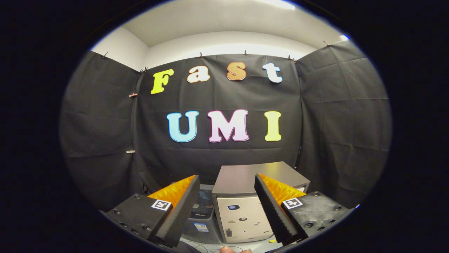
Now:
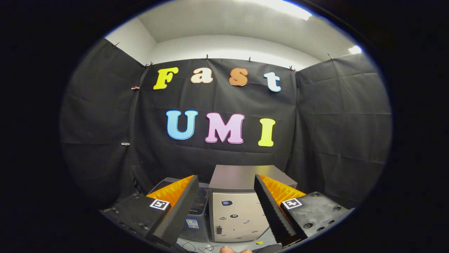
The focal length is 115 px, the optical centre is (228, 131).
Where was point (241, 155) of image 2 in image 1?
[249, 153]
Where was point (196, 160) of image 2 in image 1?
[202, 162]
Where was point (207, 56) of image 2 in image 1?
[201, 54]
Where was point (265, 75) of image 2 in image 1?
[264, 66]
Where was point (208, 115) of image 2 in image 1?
[209, 114]
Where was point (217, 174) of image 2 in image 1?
[223, 175]
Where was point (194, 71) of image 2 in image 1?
[189, 70]
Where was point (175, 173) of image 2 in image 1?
[183, 176]
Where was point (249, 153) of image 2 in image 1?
[257, 150]
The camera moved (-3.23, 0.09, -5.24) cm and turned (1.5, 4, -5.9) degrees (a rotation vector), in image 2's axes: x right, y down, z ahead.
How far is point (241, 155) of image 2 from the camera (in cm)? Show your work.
Same point in image 1: (249, 153)
Lens distortion: too large to triangulate
Depth ~ 103.9 cm
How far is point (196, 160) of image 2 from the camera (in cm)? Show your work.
Same point in image 1: (202, 162)
Lens distortion: too large to triangulate
Depth ~ 100.7 cm
